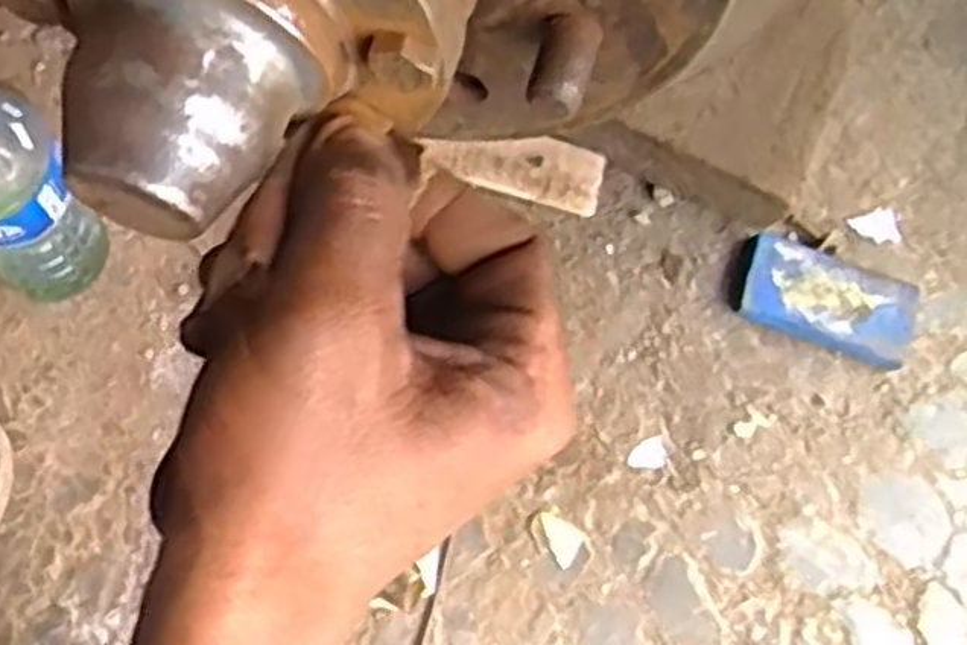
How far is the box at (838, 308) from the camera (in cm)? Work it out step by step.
Opposite edges: (741, 270), (914, 331)
True span ≈ 11.6 cm
Apparent span = √((914 - 741)² + (331 - 270)²) = 183 px
Focal length ≈ 1090 px
Depth = focal length · true span / apparent span = 1090 · 11.6 / 183 = 69.1 cm
